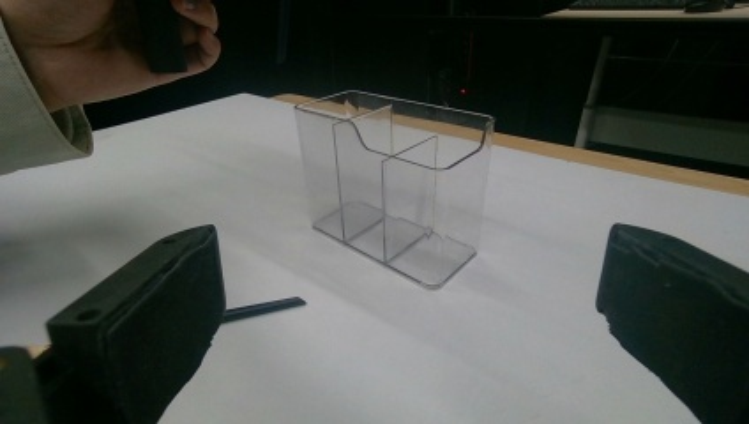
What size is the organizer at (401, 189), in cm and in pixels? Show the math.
Real size ≈ 13.4 cm
Edge pixels: (303, 173), (482, 205)
Size in pixels = √((482 − 303)² + (205 − 173)²) = 182 px
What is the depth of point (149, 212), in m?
0.356
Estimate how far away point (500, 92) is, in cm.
181.3
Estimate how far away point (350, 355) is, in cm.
20.8
